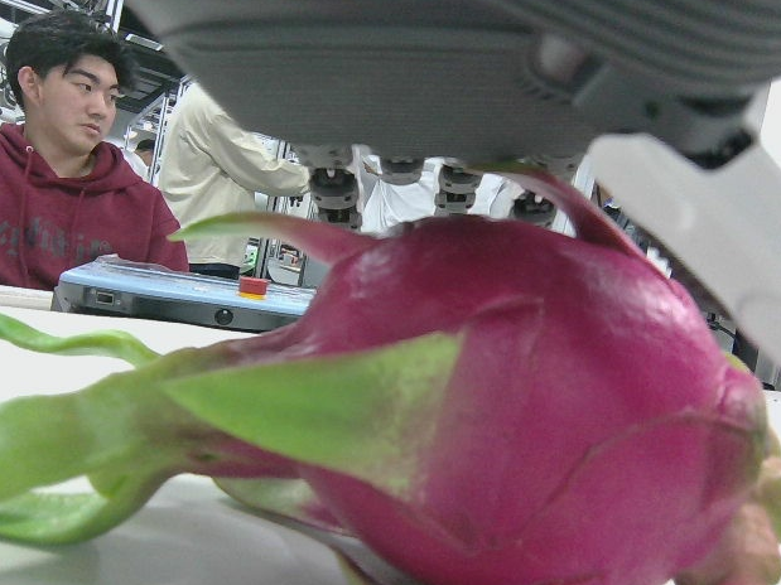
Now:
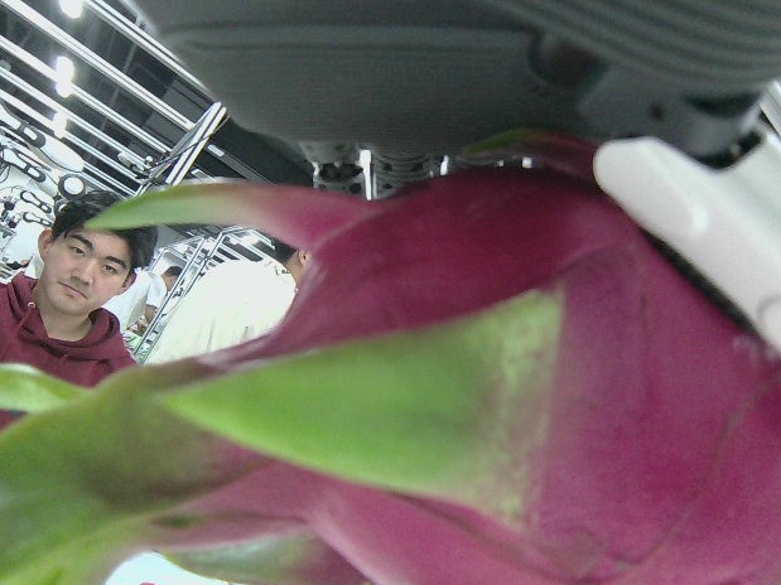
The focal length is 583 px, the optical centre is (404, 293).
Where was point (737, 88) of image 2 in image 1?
on the gripper
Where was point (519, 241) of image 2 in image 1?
moved
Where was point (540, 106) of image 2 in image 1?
moved
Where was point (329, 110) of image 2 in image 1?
moved
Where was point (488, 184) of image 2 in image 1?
moved
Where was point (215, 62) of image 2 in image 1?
on the gripper
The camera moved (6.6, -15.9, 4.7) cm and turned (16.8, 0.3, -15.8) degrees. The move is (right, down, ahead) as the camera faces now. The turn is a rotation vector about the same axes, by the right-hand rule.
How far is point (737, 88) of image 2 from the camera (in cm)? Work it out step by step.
In image 1: it moves with the camera, so can't triangulate
Estimated depth: about 8.1 cm
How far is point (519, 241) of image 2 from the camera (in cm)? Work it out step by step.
In image 1: it moved, so can't triangulate
Estimated depth: about 9.2 cm
